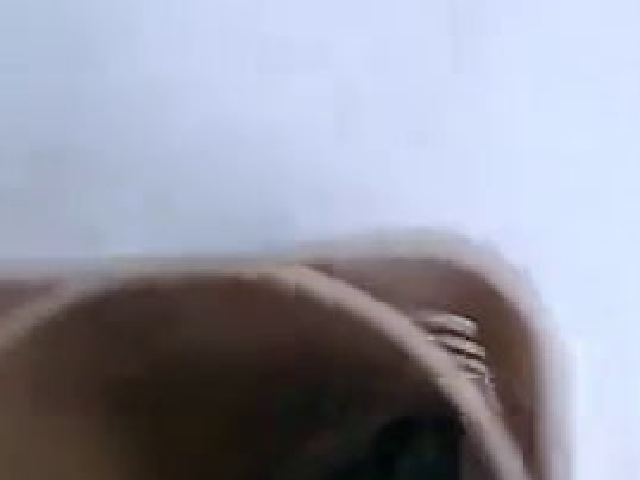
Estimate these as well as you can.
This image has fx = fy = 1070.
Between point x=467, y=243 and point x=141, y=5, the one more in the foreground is point x=467, y=243.
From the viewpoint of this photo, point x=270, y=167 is 311 millimetres away.
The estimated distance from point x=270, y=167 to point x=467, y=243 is 61 millimetres.
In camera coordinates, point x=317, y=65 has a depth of 317 millimetres.
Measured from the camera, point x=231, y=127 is 318 millimetres away.
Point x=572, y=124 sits 293 millimetres from the camera.
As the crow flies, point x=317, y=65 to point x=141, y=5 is 58 millimetres.
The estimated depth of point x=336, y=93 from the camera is 313 millimetres.
